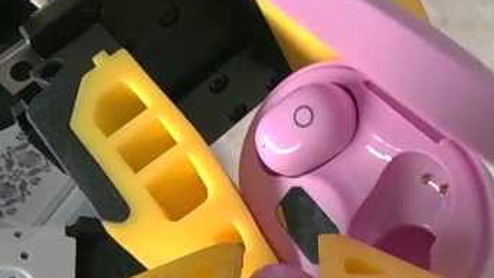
- estimated width of the pink earbud: 0.6in
- the pink earbud longest dimension: 0.8in
- the pink earbud range from camera: 4.2in
- the lid seen at x=451, y=91 / the pink case seen at x=409, y=189 distance: 1.4in
